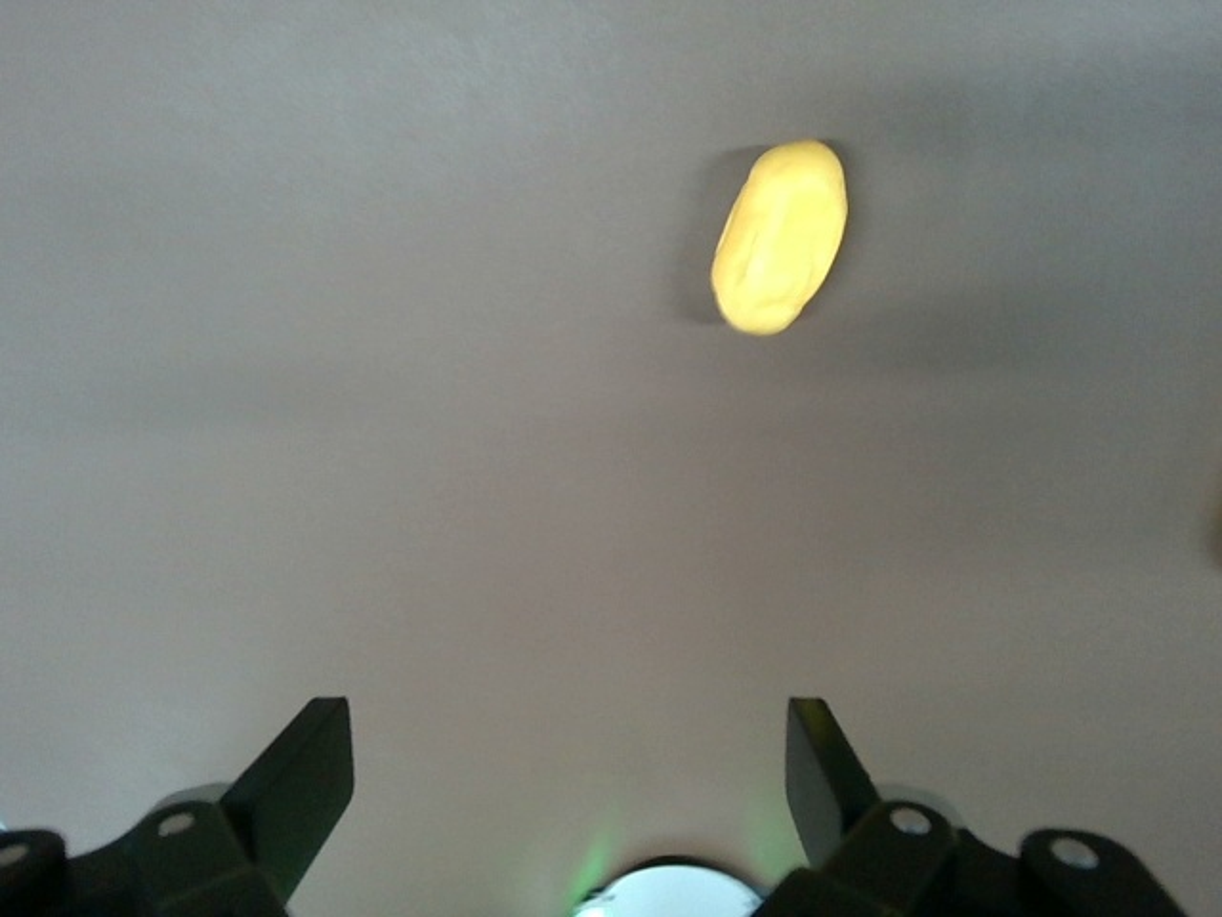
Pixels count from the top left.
- estimated width of the potato: 51 mm.
- the potato long side: 88 mm.
